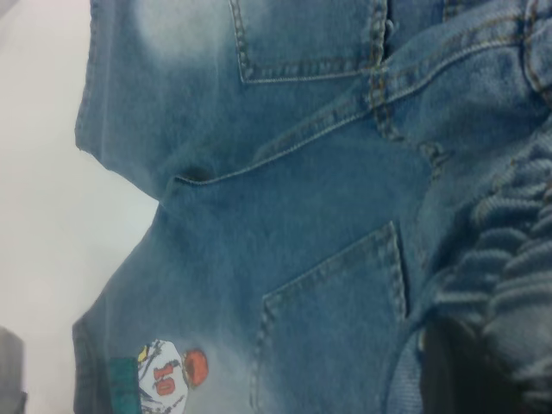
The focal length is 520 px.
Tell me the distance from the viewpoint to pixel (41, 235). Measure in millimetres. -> About 622 millimetres
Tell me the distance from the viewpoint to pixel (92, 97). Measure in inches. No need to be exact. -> About 19 inches
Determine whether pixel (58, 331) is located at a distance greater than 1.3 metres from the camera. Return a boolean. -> False
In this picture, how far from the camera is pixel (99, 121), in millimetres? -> About 468 millimetres
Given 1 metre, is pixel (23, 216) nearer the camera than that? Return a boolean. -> True
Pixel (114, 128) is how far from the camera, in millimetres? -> About 437 millimetres
